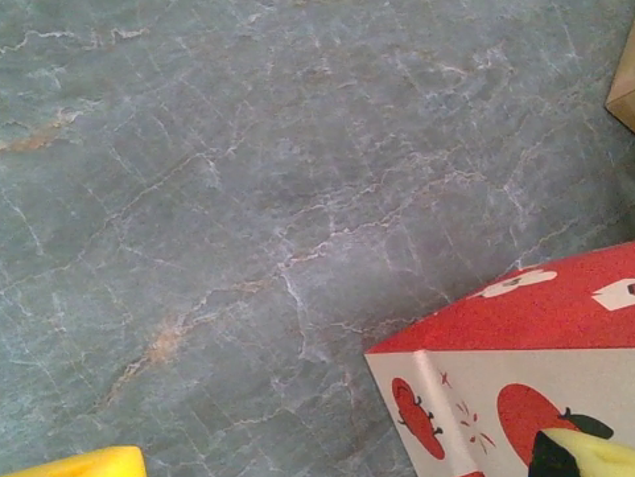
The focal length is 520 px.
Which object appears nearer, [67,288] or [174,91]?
[67,288]

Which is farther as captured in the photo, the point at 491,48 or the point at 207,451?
the point at 491,48

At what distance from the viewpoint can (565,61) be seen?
34.3 centimetres

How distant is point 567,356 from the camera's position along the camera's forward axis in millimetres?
136

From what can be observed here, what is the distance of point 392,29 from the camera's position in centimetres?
29.8

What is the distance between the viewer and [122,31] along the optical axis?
24.3 centimetres

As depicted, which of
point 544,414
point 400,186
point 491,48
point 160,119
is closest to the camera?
point 544,414

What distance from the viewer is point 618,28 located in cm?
37.0

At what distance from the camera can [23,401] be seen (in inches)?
7.72

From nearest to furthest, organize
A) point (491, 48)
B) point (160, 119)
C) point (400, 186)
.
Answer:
point (160, 119) < point (400, 186) < point (491, 48)

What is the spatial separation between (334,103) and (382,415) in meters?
0.159

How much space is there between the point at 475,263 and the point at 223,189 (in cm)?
14.1

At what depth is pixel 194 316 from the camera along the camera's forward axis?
225mm

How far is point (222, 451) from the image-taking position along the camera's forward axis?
0.216 metres

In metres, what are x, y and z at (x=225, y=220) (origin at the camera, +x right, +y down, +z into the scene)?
(-0.042, -0.008, 0.239)

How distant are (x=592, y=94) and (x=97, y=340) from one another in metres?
0.334

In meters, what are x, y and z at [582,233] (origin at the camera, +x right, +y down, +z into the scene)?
(0.164, -0.003, 0.316)

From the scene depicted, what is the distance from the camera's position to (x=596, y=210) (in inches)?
12.73

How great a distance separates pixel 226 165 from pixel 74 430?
129 mm

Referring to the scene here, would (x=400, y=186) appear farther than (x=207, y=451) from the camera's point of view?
Yes

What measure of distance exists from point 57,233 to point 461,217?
19.9 cm

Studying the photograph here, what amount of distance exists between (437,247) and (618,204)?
145mm

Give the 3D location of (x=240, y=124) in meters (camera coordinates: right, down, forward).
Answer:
(-0.036, -0.054, 0.253)
